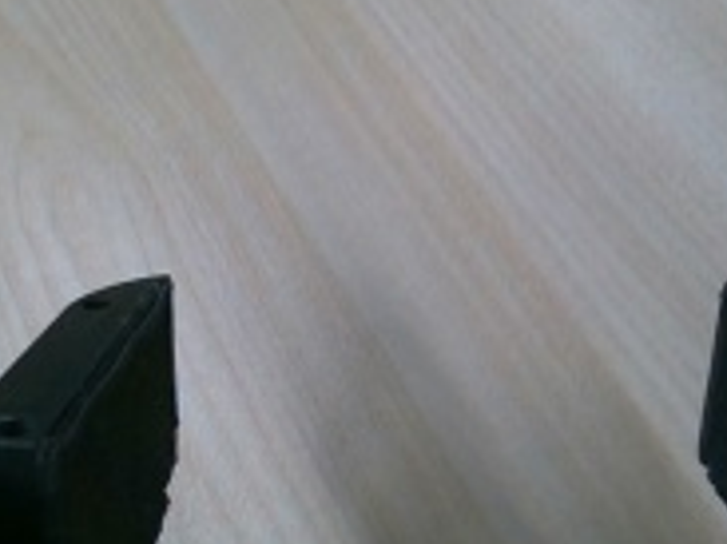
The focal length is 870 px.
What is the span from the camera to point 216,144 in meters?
0.16

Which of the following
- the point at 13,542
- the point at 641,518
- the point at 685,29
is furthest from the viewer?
the point at 685,29

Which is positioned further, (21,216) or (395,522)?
(21,216)

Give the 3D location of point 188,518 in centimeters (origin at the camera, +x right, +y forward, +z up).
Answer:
(-2.8, 13.9, -4.0)

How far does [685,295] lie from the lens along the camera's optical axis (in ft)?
0.44

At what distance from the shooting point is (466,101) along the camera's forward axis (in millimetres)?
151

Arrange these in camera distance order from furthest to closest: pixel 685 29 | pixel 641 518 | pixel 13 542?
1. pixel 685 29
2. pixel 641 518
3. pixel 13 542

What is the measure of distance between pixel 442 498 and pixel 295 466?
0.02 metres

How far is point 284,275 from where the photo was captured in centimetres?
14.8

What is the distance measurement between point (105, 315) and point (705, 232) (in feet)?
0.31

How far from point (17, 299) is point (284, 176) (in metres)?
0.05

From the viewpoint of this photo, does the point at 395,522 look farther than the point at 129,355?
Yes

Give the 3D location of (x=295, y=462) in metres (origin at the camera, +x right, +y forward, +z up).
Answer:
(-0.011, 0.138, -0.030)

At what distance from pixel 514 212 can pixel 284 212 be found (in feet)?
0.13

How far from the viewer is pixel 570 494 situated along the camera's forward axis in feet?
0.42

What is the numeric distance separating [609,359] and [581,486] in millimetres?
20

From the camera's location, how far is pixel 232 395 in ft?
0.47

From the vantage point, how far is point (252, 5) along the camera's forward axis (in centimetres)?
16.7

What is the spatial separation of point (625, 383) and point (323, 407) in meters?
0.05

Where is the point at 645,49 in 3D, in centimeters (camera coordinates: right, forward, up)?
(4.8, 14.7, 3.8)

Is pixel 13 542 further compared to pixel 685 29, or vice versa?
pixel 685 29

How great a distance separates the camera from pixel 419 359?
139mm

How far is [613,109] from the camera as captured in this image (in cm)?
14.5
